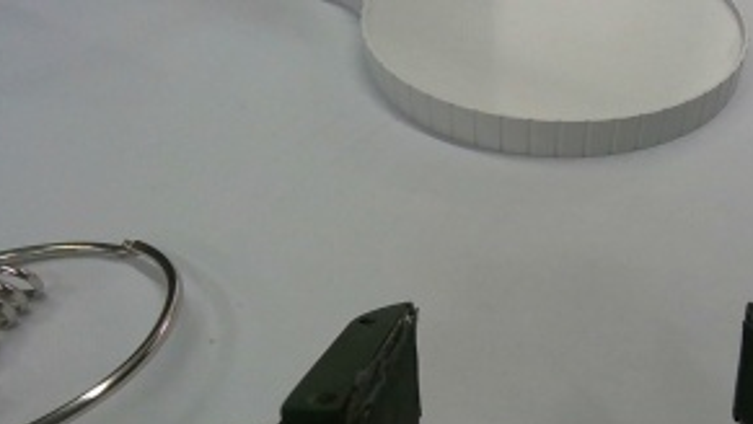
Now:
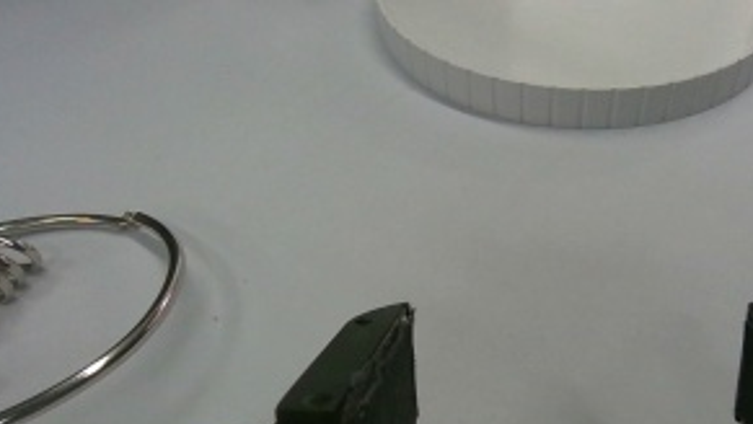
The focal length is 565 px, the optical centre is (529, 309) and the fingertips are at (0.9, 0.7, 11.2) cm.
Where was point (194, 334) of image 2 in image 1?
[191, 356]
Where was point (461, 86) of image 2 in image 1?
[445, 118]
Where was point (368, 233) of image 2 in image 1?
[358, 257]
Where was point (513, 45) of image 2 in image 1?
[496, 77]
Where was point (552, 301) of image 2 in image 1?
[540, 315]
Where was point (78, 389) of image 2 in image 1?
[80, 411]
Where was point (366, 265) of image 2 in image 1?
[357, 286]
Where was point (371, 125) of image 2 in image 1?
[359, 155]
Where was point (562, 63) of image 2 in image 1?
[540, 95]
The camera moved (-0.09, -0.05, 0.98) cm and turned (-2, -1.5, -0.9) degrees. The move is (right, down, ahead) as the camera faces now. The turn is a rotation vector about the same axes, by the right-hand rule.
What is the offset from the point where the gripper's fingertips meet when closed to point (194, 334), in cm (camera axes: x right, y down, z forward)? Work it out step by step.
In image 1: (191, 356)
Lens distortion: small
Without the rotation = (191, 356) rotated by (2, 1.5, 0.9) degrees = (211, 331)
Parallax in x = 211 - 194 = 17 px
Pixels from centre = 211 - 529 = -318 px
Depth = (focal length × move right - pixels from centre × move ahead) / parallax = (565 × (-0.09) - (-318) × 0.98) / 17 = (-50.85 - (-311.64)) / 17 = 260.79 / 17 = 15.3 cm
Right of the camera = (x - centre x) × depth / focal length = (194 - 529) × 15.3 / 565 = -9.1 cm
Down from the camera = (y - centre y) × depth / focal length = (334 - 309) × 15.3 / 565 = 0.7 cm
Offset = (right, down, depth) - fingertips = (-9.1, 0.7, 15.3) - (0.9, 0.7, 11.2) = (-10.0, 0.0, 4.1) cm
Would the fingertips close on that exact spot? no
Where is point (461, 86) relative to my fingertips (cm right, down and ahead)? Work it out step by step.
In image 1: (445, 118)
Lens distortion: small
Without the rotation = (445, 118) rotated by (2, 1.5, 0.9) degrees = (462, 95)
Parallax in y = 95 - 86 = 9 px, too small to triangulate
Depth by eye ≈ 20.1 cm
Right of the camera = (x - centre x) × depth / focal length = (461 - 529) × 20.1 / 565 = -2.4 cm
Down from the camera = (y - centre y) × depth / focal length = (86 - 309) × 20.1 / 565 = -7.9 cm
Offset = (right, down, depth) - fingertips = (-2.4, -7.9, 20.1) - (0.9, 0.7, 11.2) = (-3.3, -8.6, 8.9) cm
Would the fingertips close on that exact spot? no
